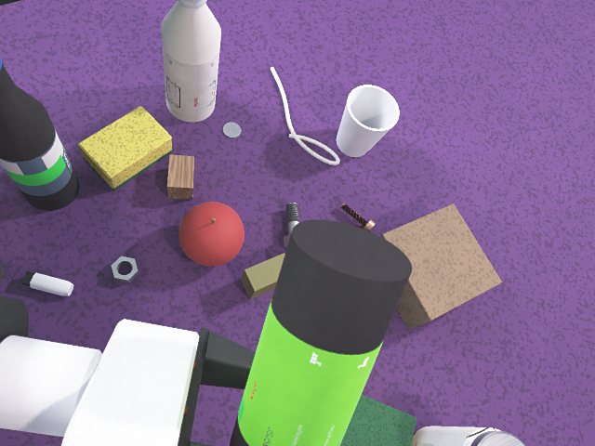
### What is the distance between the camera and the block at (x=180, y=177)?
22.1 in

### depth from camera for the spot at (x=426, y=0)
32.4 in

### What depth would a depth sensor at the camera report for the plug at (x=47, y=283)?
19.7 in

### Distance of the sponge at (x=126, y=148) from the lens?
21.9 in

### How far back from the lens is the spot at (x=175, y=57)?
20.6 in

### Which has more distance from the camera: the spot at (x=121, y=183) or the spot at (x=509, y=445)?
The spot at (x=121, y=183)

